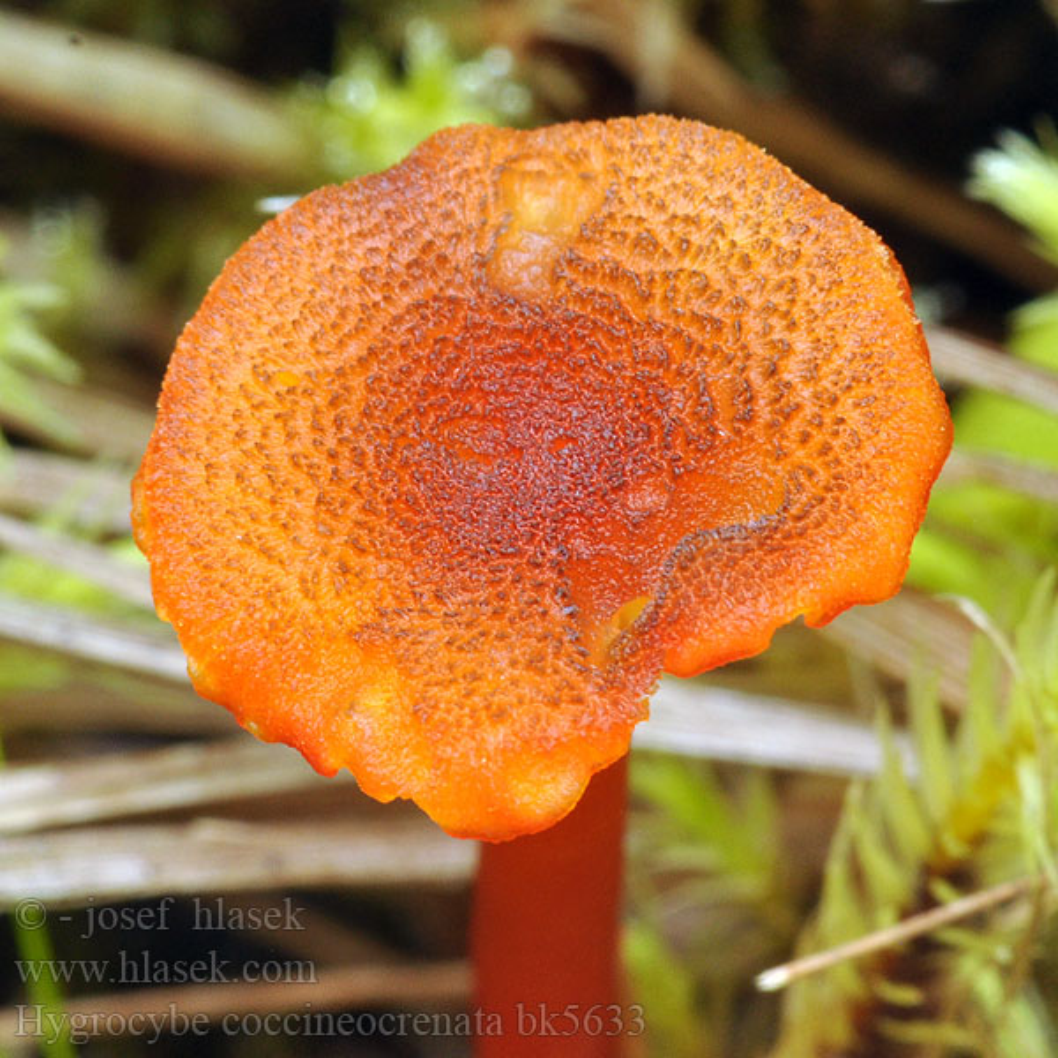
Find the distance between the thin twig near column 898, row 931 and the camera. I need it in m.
0.039 m
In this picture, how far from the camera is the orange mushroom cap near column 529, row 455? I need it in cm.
3.5 cm
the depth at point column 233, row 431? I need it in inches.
1.3 in
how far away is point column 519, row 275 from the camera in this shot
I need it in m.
0.036 m
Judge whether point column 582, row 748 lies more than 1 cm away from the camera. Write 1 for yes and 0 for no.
1
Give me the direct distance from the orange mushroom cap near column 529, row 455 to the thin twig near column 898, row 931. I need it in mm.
13 mm
